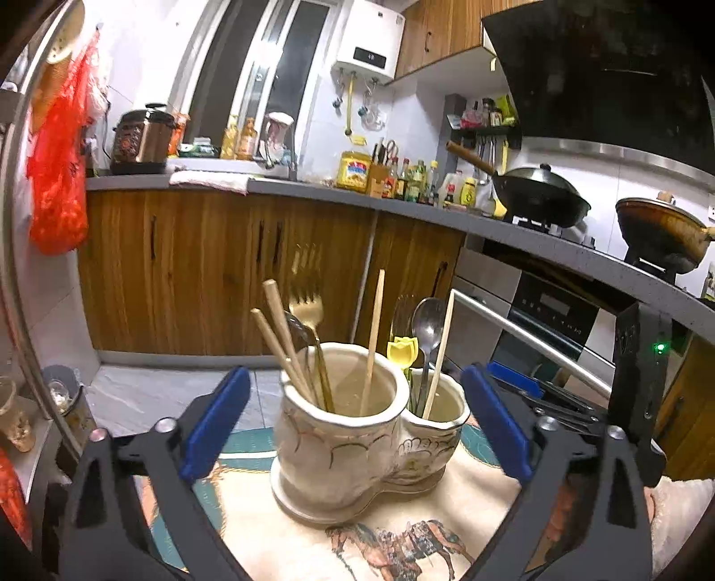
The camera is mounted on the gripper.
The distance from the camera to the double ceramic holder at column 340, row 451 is 147 millimeters.
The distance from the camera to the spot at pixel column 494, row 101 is 966 millimeters.
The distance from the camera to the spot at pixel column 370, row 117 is 1396 millimeters.
